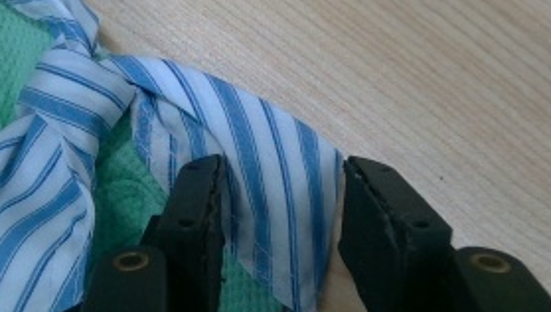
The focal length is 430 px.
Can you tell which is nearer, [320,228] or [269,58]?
[320,228]

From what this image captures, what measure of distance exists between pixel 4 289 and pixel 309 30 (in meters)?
0.09

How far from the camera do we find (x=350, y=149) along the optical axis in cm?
11.5

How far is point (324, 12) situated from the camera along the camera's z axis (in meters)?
0.12

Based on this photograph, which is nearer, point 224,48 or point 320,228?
point 320,228

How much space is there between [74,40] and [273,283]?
0.225ft

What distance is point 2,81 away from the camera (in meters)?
0.09

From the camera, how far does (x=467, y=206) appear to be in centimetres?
11.3

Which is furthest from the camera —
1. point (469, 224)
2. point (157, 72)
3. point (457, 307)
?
point (469, 224)

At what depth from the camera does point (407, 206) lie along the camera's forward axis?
73 mm

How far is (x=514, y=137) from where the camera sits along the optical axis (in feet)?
0.38

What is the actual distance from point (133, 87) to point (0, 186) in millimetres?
32

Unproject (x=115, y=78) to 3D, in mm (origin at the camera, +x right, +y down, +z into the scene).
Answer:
(-33, -16, 85)

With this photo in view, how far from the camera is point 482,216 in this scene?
113mm

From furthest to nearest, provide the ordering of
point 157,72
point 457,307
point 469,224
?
point 469,224 > point 157,72 > point 457,307

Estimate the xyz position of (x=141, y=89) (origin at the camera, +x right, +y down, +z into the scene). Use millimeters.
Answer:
(-29, -14, 89)

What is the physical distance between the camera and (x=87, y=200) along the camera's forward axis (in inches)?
3.03

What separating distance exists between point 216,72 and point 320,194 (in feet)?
0.16

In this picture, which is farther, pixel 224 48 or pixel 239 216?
pixel 224 48

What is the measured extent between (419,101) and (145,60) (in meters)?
0.07

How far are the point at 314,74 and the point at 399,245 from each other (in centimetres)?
6.2

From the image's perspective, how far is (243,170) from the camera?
0.294 feet

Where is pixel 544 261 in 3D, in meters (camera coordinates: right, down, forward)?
(0.067, 0.027, 0.111)
